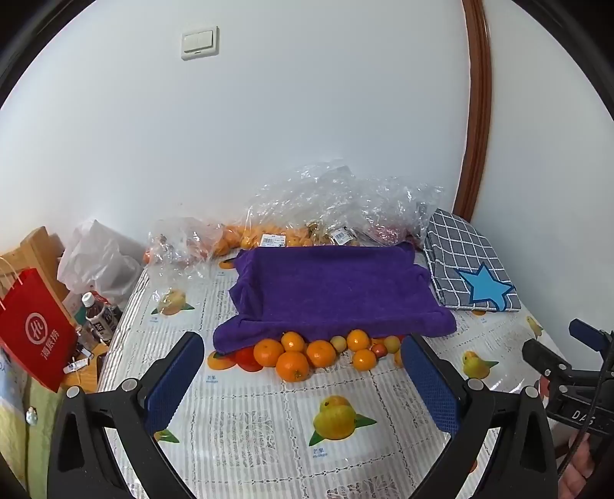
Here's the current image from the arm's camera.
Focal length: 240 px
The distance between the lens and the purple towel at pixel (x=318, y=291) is 43.3 centimetres.
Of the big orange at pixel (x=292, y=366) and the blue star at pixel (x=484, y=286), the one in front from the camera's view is the big orange.
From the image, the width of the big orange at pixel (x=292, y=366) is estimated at 4.2 centimetres.
